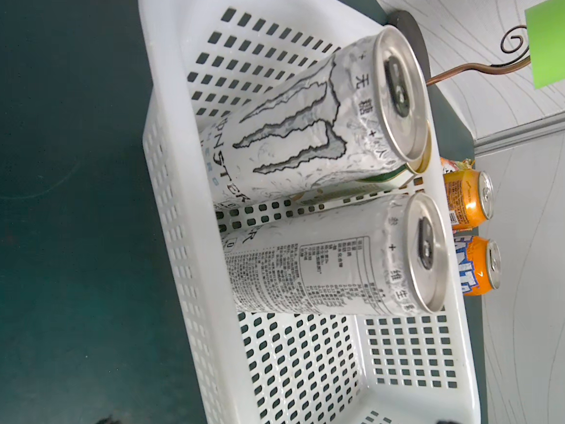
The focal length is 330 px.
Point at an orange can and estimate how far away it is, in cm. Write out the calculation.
Pixel: (476, 251)
Edges: (475, 236), (483, 293)
Apparent size = √((483 - 475)² + (293 - 236)²) = 58 px
Real size ≈ 5.9 cm
Distance = focal length · real size / apparent size = 330 · 5.9 / 58 = 33.6 cm
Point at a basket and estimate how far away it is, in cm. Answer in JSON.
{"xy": [327, 393], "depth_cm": 31.0}
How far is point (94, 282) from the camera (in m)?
0.185
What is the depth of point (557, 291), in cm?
67.6
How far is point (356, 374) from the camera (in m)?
0.347
